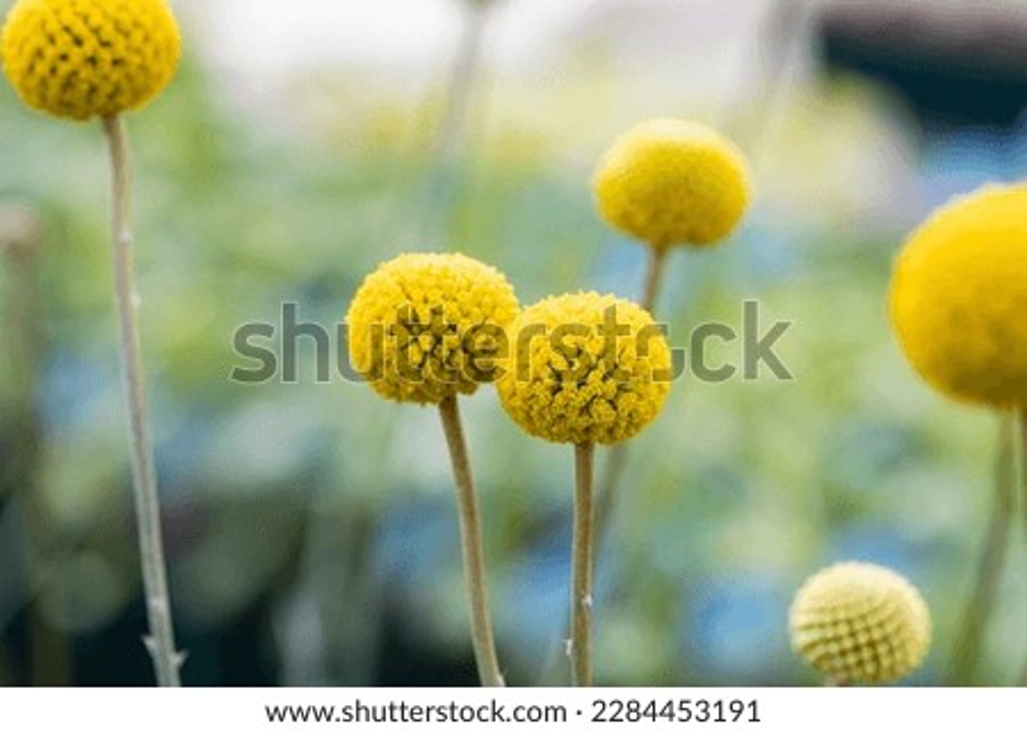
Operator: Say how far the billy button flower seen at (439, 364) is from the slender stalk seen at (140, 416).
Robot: 59 mm
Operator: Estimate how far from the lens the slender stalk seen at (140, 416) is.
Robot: 373 mm
